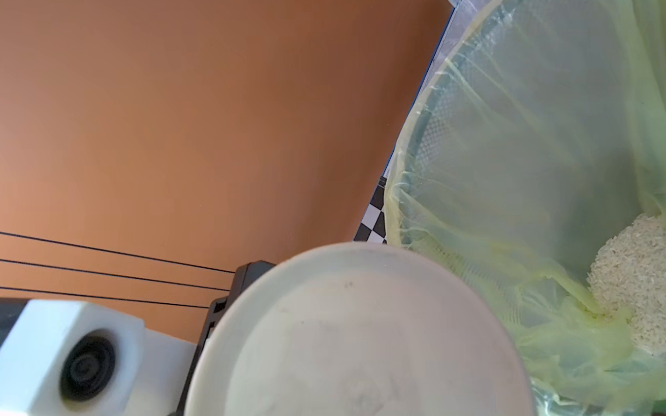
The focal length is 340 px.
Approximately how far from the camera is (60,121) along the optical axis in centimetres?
45.9

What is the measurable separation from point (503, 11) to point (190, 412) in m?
0.264

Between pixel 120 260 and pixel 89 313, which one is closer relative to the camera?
pixel 89 313

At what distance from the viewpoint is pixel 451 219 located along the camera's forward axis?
25.7 centimetres

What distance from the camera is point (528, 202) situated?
0.291 metres

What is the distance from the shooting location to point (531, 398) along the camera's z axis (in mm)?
70

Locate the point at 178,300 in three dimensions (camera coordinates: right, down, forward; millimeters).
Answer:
(-269, 153, 602)

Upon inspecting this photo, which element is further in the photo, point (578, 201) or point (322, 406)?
point (578, 201)

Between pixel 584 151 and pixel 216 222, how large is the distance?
519mm

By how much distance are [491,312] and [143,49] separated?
536 millimetres

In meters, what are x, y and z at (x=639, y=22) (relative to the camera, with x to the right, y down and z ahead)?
(0.182, -0.102, 0.202)

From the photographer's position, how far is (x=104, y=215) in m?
0.511

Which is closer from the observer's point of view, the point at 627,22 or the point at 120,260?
the point at 627,22

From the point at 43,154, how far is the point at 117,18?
0.185 meters

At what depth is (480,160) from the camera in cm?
27.0

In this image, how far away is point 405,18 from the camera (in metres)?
0.651

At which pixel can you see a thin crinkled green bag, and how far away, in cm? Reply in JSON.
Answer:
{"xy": [531, 122], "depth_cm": 26.2}

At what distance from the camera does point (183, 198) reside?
1.826ft
